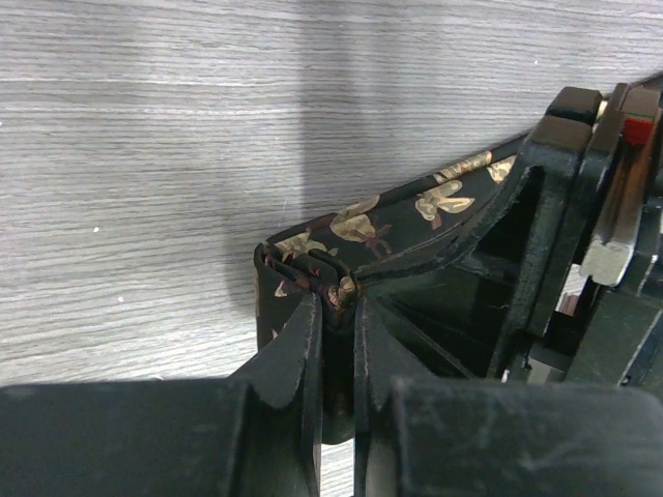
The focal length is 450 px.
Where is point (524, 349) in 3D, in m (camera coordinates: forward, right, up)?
(0.116, 0.051, -0.027)

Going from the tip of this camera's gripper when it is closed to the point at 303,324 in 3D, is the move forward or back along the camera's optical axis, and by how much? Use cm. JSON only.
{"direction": "back", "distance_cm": 3.9}

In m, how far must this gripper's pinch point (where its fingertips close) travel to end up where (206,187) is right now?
0.08

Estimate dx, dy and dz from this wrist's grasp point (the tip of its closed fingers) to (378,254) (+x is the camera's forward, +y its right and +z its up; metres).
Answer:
(0.052, 0.020, 0.016)

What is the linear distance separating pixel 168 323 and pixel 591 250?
0.547 ft

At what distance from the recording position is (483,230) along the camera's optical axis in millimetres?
110

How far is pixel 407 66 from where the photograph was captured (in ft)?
0.67

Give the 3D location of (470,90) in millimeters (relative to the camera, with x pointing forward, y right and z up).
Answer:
(220, 69, 78)

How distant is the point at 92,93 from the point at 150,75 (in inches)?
0.83

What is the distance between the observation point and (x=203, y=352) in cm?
20.5

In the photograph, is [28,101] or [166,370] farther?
[166,370]

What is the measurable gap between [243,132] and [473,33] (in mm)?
121

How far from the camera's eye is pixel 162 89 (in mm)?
168

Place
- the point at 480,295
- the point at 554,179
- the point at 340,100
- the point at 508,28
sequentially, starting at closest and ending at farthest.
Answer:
the point at 554,179
the point at 480,295
the point at 340,100
the point at 508,28

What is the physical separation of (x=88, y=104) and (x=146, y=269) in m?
0.07

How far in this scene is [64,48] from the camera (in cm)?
15.3

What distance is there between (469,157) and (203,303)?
150 millimetres

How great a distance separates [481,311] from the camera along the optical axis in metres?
0.13

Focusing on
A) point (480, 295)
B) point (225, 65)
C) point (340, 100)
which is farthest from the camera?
point (340, 100)

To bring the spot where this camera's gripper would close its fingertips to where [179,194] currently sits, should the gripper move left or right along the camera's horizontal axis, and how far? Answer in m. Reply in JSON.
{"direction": "left", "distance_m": 0.062}

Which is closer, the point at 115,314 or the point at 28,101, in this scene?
the point at 28,101

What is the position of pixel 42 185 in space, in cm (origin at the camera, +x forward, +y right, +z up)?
(16.2, -10.3, 2.2)

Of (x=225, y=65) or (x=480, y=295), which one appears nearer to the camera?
(x=480, y=295)

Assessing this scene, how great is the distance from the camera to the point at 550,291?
0.10m

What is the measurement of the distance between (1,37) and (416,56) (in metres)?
0.16

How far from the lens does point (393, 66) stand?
0.659 ft

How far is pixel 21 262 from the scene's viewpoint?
0.17 metres
